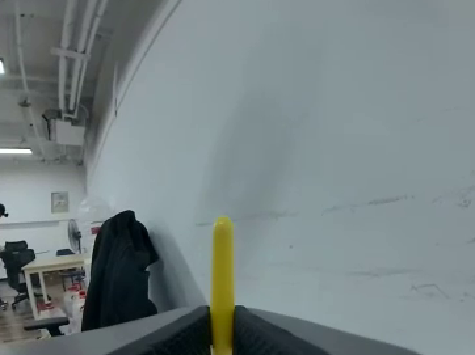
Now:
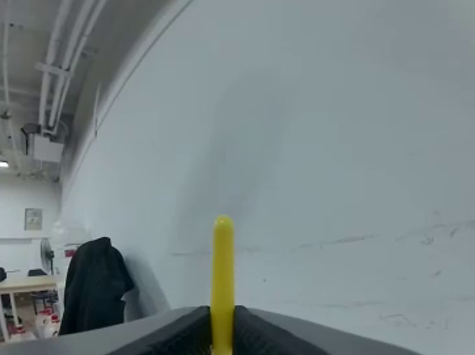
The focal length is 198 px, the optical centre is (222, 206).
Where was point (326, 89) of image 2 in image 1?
[353, 46]
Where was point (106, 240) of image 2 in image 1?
[130, 213]
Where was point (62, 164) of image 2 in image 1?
[85, 147]
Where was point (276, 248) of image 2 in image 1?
[303, 213]
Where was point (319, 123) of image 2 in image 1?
[347, 81]
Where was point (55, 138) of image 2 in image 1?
[77, 121]
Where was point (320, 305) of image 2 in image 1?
[349, 273]
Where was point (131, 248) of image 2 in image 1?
[156, 221]
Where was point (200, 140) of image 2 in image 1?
[222, 107]
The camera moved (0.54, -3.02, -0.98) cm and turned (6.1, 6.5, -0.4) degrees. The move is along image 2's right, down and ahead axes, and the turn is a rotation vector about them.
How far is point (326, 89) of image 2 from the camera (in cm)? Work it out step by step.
Match in image 1: (353, 46)
Lens distortion: too large to triangulate
Depth: about 31.4 cm
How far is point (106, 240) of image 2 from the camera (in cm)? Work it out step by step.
Match in image 1: (130, 213)
Lens distortion: too large to triangulate
Depth: about 73.7 cm
